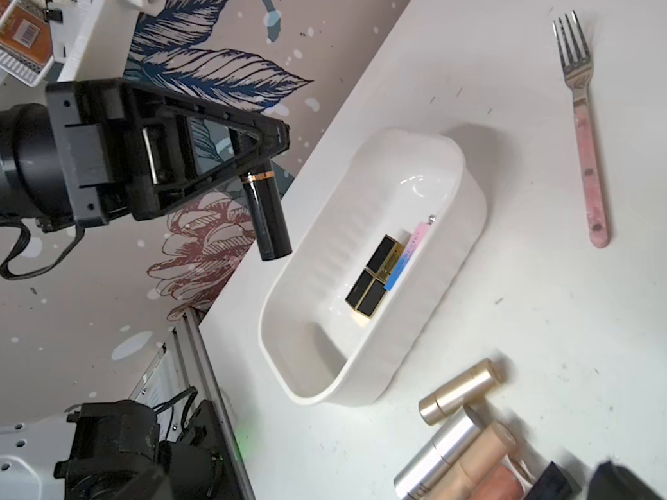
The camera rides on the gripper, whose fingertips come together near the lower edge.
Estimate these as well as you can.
Query: how much further does the gripper need to advance to be level with the black gold-banded lipstick near (268,220)
Measure in inches.
Result: 6.7 inches
Query: how far r the fingers from the white storage box near (436,293)
Measure in inches.
Result: 10.8 inches
Query: In this wrist-cam shot, is the black gold-banded lipstick near (268,220) right of the fingers? Answer yes or no.
Result: No
